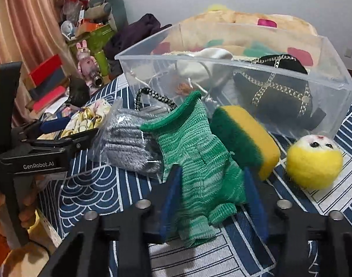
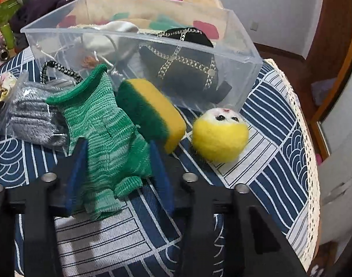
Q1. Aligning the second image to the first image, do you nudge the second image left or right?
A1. Right

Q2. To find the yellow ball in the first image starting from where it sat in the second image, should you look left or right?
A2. Right

